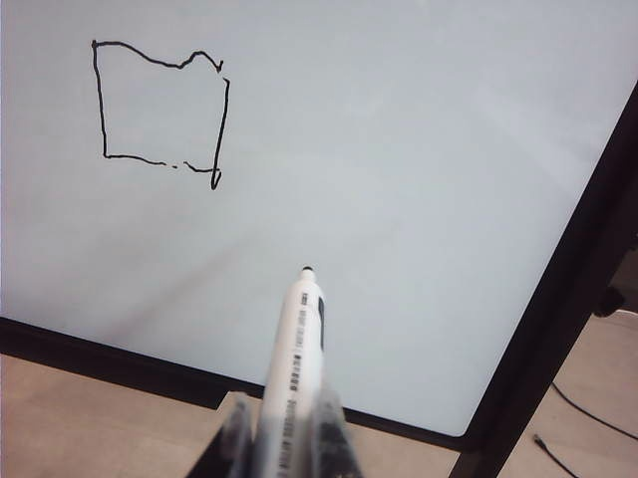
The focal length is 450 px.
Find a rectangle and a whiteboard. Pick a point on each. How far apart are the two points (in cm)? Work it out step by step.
Rectangle: pixel (159, 111), depth: about 31.2 cm
Whiteboard: pixel (399, 148), depth: about 29.7 cm
Difference across the image: about 16.5 cm
Depth difference = 31.2 - 29.7 = 1.5 cm
Distance = sqrt(difference across the image^2 + depth difference^2) = sqrt(16.5^2 + 1.5^2) = 16.6 cm
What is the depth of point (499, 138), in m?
0.28
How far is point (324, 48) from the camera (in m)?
0.28
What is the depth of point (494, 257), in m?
0.32
